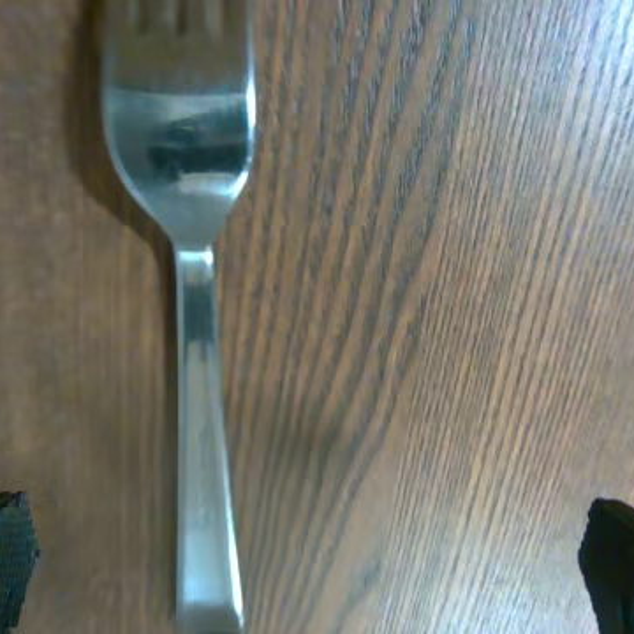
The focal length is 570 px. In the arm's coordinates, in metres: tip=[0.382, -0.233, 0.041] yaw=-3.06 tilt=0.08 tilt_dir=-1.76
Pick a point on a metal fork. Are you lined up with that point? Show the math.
Metal fork: at (176, 50)
Spot straight below the gripper: (299, 390)
Error right in the picture ≈ -0.022 m
Error up in the picture ≈ 0.075 m
Picture right, in the arm's axes = (cos(yaw), sin(yaw)) = (cos(-3.06), sin(-3.06)) = (-0.997, -0.082)
Picture up, in the arm's axes = (-sin(yaw), cos(yaw)) = (0.082, -0.997)
Move = error right × picture right + error up × picture up = -0.022 × (-0.997, -0.082) + 0.075 × (0.082, -0.997) = (0.028, -0.073) m
New position = tip + move = (0.382, -0.233) + (0.028, -0.073) = (0.410, -0.306) m
Distance to move = √(0.028² + (-0.073)²) = 0.078 m
Lined up (within 0.02 m)? 0.078 ≥ 0.02, so no
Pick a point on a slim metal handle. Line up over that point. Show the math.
Slim metal handle: at (208, 583)
Spot straight below the gripper: (299, 390)
Error right in the picture ≈ -0.025 m
Error up in the picture ≈ -0.061 m
Picture right, in the arm's axes = (cos(yaw), sin(yaw)) = (cos(-3.06), sin(-3.06)) = (-0.997, -0.082)
Picture up, in the arm's axes = (-sin(yaw), cos(yaw)) = (0.082, -0.997)
Move = error right × picture right + error up × picture up = -0.025 × (-0.997, -0.082) + (-0.061) × (0.082, -0.997) = (0.020, 0.063) m
New position = tip + move = (0.382, -0.233) + (0.020, 0.063) = (0.402, -0.170) m
Distance to move = √(0.020² + 0.063²) = 0.066 m
Lined up already (within 0.02 m)? 0.066 ≥ 0.02, so no
